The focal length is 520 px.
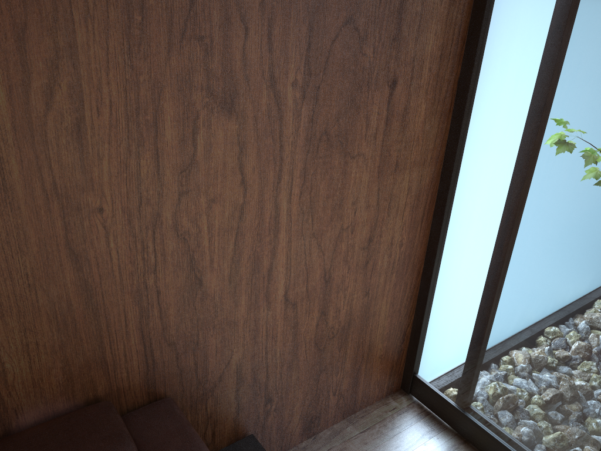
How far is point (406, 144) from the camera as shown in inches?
62.2

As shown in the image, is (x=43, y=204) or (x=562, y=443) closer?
(x=43, y=204)

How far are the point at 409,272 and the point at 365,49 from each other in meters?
0.83

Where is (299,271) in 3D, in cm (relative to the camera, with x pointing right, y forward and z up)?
(-3, 151, -13)

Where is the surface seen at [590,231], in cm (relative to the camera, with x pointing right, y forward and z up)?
(76, 140, -1)

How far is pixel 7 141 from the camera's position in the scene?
926mm

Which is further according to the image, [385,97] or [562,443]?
[562,443]

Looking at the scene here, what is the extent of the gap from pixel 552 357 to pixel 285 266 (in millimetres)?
854

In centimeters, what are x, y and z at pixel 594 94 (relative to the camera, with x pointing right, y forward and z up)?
(72, 132, 34)

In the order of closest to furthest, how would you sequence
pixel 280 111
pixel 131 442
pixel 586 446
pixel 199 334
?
pixel 131 442 < pixel 280 111 < pixel 199 334 < pixel 586 446

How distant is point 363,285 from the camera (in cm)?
172

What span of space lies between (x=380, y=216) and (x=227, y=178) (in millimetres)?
583

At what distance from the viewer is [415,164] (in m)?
1.64

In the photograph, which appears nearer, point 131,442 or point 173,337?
point 131,442

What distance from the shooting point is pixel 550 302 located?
154cm

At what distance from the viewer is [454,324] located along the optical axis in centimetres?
185

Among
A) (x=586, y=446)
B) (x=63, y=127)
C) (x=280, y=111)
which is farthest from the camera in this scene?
(x=586, y=446)

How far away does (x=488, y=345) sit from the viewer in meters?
1.75

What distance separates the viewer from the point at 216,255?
131 centimetres

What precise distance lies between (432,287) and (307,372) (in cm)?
56

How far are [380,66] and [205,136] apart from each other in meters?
0.54

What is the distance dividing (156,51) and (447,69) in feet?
2.96

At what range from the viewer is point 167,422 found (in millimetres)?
1291
